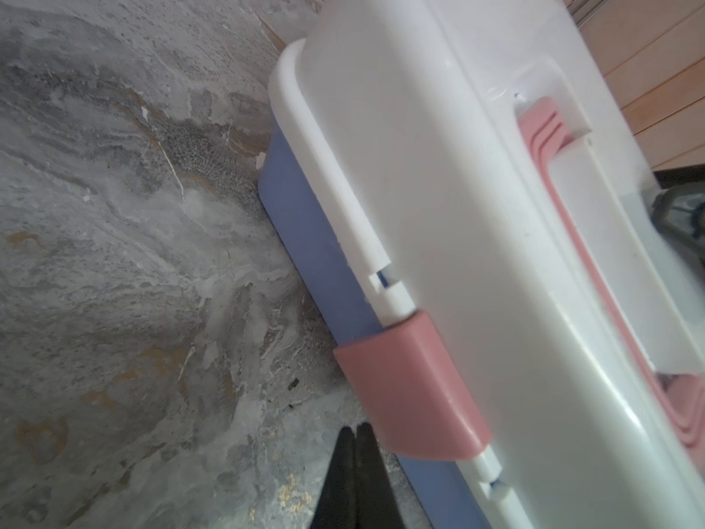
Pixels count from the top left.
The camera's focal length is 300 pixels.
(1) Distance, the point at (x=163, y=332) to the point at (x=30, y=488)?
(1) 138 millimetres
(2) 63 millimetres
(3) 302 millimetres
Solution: (2) 63 millimetres
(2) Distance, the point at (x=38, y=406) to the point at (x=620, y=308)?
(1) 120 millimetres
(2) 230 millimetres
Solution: (2) 230 millimetres
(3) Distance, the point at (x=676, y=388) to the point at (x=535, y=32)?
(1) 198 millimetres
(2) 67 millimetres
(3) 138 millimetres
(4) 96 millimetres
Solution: (3) 138 millimetres
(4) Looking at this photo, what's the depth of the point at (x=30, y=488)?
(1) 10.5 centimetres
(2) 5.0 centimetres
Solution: (1) 10.5 centimetres
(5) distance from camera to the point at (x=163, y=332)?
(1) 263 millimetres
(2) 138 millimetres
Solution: (2) 138 millimetres
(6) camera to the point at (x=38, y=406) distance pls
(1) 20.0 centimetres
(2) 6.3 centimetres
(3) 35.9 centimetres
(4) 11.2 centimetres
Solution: (4) 11.2 centimetres
